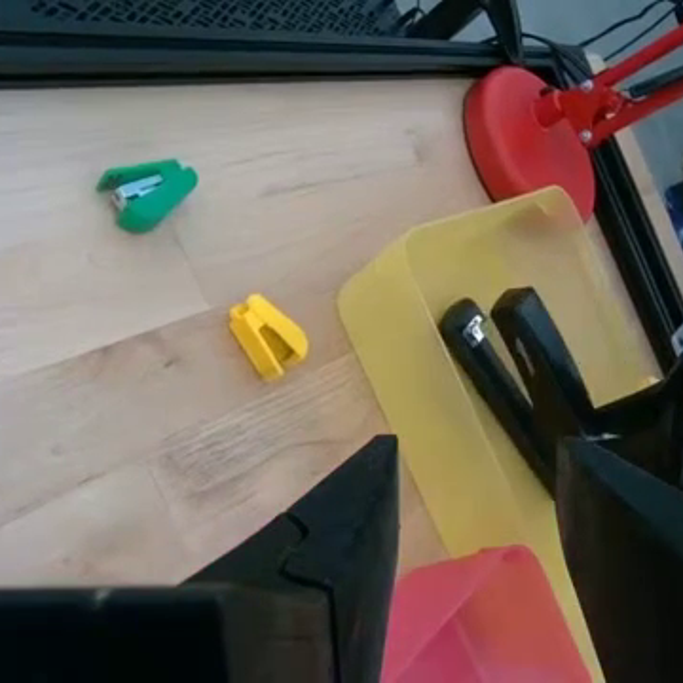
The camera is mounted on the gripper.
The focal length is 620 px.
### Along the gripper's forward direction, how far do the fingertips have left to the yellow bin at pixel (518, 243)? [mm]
about 348 millimetres

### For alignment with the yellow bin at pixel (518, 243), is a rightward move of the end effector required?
yes

